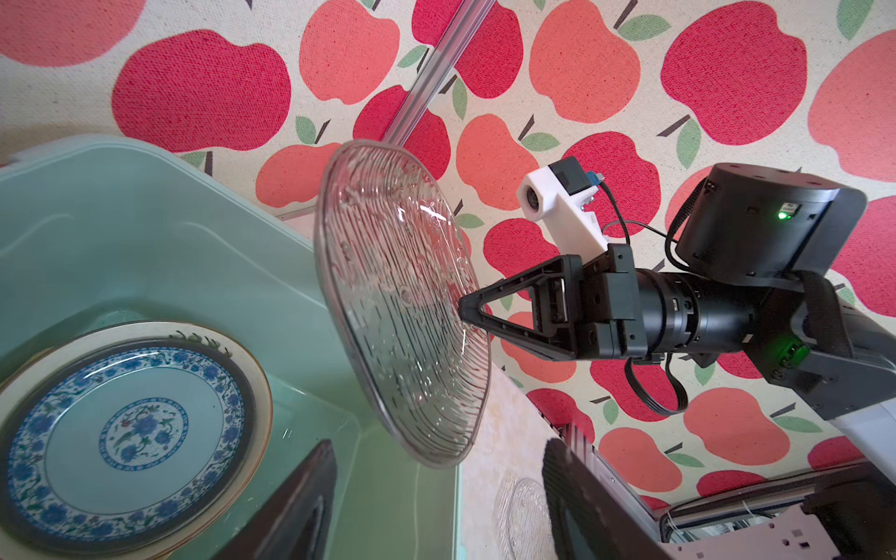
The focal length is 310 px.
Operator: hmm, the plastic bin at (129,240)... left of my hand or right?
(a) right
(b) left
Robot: (b) left
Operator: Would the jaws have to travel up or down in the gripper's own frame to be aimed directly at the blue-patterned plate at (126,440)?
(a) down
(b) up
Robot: (a) down
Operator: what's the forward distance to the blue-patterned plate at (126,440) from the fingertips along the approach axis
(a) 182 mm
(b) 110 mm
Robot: (b) 110 mm
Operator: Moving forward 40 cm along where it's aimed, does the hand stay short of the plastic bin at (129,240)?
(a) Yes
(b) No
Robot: (b) No
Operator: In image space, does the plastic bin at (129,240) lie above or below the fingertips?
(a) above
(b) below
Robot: (a) above
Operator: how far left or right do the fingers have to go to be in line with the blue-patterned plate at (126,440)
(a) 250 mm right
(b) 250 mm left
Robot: (b) 250 mm left
